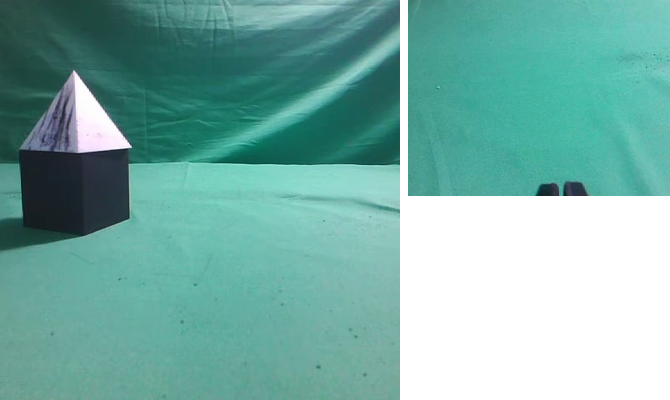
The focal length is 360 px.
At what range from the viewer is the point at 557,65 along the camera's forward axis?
43.5cm

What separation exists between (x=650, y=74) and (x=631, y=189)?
0.532 feet

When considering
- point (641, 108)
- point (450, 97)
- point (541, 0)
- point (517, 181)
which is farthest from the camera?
point (541, 0)

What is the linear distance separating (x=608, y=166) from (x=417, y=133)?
0.20 metres

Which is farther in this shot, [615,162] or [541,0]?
[541,0]

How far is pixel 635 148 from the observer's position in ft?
1.02

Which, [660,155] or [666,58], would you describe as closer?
[660,155]

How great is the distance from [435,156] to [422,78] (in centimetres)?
14.2

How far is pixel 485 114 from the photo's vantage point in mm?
378

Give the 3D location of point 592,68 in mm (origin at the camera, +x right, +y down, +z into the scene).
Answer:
(63, -35, 420)

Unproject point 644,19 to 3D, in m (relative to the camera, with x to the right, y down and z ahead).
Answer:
(0.146, -0.109, 0.498)

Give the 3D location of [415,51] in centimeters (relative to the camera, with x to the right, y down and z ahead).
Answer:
(-16.8, -6.3, 50.4)

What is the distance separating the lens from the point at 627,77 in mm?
398

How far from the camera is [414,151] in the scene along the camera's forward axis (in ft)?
1.15

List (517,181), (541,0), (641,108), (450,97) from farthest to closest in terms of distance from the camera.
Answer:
(541,0), (450,97), (641,108), (517,181)

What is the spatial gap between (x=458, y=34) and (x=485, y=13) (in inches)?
2.73

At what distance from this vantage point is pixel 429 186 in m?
0.31

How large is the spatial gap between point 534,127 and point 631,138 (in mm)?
94

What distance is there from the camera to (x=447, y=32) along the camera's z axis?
0.54 m

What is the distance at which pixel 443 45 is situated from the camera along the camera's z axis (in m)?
0.51

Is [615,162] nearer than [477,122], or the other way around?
[615,162]

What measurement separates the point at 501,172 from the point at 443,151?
6.7cm

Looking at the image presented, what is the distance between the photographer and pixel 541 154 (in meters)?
0.32
